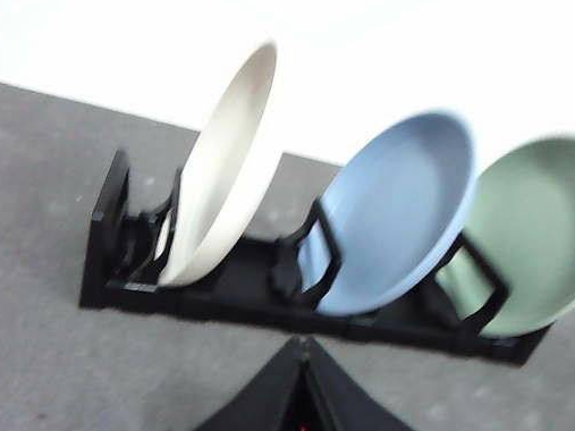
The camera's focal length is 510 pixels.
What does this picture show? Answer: It shows a black rack holding cream, blue and green plates on a grey surface.
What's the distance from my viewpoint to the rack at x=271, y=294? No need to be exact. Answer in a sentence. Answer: It's roughly 454 millimeters from the lens.
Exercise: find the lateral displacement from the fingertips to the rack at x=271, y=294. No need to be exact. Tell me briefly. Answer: Estimate: 27 millimeters to the left.
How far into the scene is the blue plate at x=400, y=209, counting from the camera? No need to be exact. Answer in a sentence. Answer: That's 453 millimeters.
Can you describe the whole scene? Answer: Three plates lean in a black rack that sits on a grey, speckled surface, with a cream one on the left, a blue one in the middle and a green one on the right. The background behind them is bright white. A dark gripper pokes in at the bottom of the view.
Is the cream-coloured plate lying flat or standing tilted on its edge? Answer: It is standing tilted on its edge.
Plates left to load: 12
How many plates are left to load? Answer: There are 12 plates left to load.
